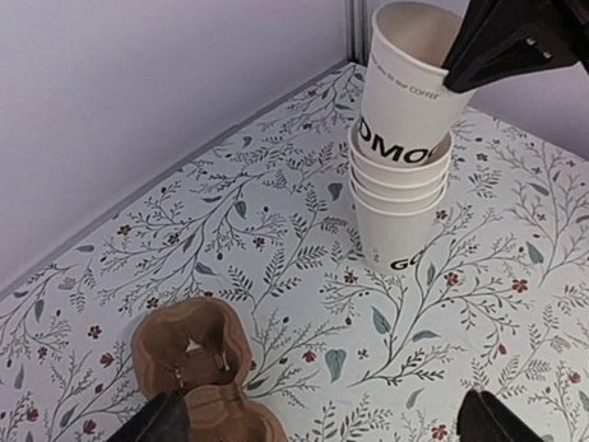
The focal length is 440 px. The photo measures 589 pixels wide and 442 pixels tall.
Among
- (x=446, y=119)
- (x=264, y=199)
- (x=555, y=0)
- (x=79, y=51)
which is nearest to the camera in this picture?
(x=555, y=0)

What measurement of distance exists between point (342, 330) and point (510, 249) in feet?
0.691

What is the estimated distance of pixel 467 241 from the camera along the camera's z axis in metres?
0.459

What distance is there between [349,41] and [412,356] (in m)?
0.608

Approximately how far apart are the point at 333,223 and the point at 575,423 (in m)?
0.337

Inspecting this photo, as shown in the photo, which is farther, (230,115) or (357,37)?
(357,37)

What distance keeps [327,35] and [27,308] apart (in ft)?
2.094

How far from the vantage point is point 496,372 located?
0.355 m

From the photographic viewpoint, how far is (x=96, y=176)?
53.6 centimetres

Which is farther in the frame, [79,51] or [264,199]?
[264,199]

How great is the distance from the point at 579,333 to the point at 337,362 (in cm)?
24.6

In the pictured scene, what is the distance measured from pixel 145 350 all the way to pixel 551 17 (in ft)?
1.285

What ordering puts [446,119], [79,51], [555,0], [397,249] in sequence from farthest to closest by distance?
[79,51], [397,249], [446,119], [555,0]

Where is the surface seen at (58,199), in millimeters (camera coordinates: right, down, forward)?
(-306, -24, 506)

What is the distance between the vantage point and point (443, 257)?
1.472 feet

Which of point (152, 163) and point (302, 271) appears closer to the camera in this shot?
point (302, 271)

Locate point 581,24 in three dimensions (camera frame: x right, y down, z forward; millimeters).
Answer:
(128, -87, 150)

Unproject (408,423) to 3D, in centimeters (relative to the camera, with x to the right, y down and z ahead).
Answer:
(9.5, 17.6, 33.8)

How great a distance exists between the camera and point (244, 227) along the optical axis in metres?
0.512

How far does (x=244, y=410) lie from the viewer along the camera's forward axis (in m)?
0.327

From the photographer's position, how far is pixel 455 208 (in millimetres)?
493

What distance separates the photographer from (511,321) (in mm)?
386

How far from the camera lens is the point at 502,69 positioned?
22.0 cm
